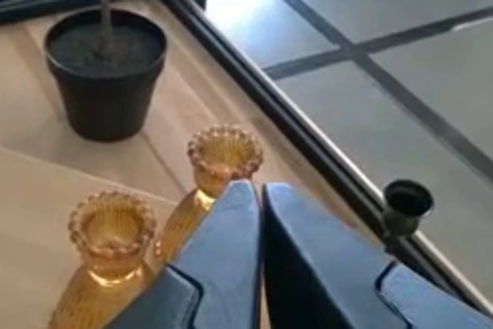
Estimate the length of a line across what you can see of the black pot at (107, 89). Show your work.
True size ≈ 9.9 cm
Edge pixels: (53, 76), (157, 76)
Size in the image = 157 - 53 = 104 px
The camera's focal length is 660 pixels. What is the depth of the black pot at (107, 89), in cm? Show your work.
Distance = focal length · true size / size in the image = 660 · 9.9 / 104 = 62.8 cm
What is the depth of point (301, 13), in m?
2.555
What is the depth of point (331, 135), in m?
2.019
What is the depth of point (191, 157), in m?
0.342
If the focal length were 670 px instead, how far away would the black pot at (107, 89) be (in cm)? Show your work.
Distance = focal length · true size / size in the image = 670 · 9.9 / 104 = 63.8 cm
